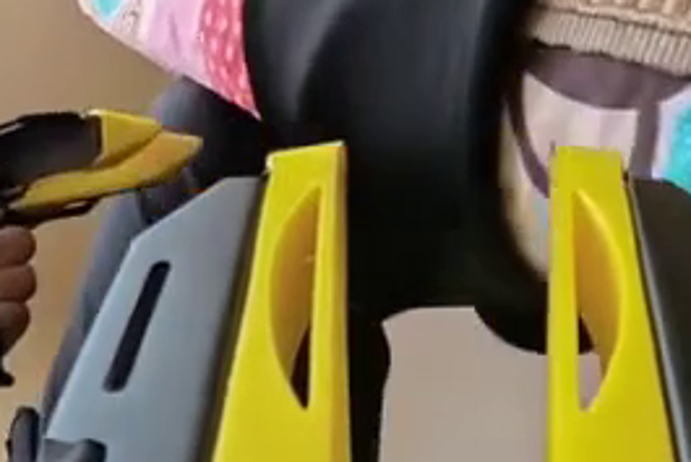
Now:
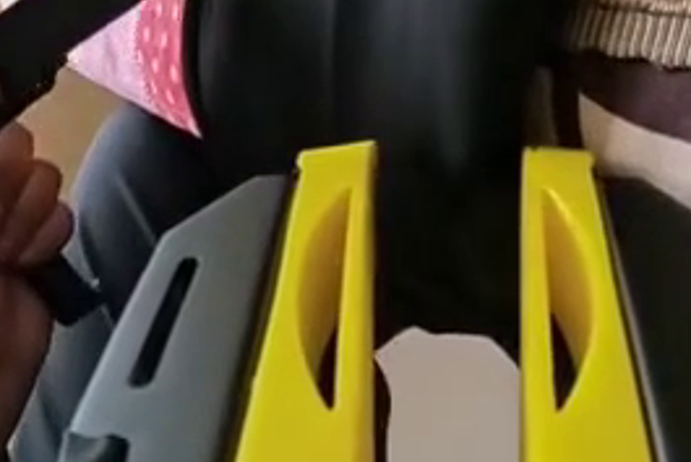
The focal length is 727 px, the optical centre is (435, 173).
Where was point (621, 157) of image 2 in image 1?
[542, 119]
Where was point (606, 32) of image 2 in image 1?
[546, 27]
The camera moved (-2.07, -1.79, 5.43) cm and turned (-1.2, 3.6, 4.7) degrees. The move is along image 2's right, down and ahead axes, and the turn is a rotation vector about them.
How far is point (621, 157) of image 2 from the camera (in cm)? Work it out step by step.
Match in image 1: (542, 119)
Lens distortion: small
With the camera's turn undone = (542, 119) rotated by (1.2, -3.6, -4.7) degrees = (491, 97)
Parallax in x = 491 − 621 = -130 px
Pixels from centre = 491 − 435 = 56 px
Depth = (focal length × move right − pixels from centre × move ahead) / parallax = (727 × (-2.07) − 56 × 5.43) / (-130) = (-1504.89 − 304.08) / (-130) = -1808.97 / (-130) = 13.9 cm
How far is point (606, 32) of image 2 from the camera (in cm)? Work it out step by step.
Match in image 1: (546, 27)
Lens distortion: small
With the camera's turn undone = (546, 27) rotated by (1.2, -3.6, -4.7) degrees = (487, 5)
Parallax in x = 487 − 606 = -119 px
Pixels from centre = 487 − 435 = 52 px
Depth = (focal length × move right − pixels from centre × move ahead) / parallax = (727 × (-2.07) − 52 × 5.43) / (-119) = (-1504.89 − 282.36) / (-119) = -1787.25 / (-119) = 15.0 cm
